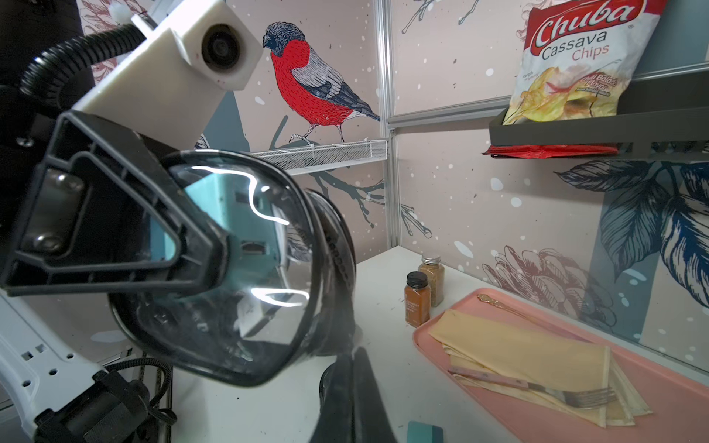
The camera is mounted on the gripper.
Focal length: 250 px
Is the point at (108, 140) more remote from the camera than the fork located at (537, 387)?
no

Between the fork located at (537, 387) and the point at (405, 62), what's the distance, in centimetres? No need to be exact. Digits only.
79

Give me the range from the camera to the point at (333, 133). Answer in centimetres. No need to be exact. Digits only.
76

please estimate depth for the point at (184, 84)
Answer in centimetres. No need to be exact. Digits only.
12

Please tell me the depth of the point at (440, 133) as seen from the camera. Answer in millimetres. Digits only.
721

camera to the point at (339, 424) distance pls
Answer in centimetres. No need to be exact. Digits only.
6

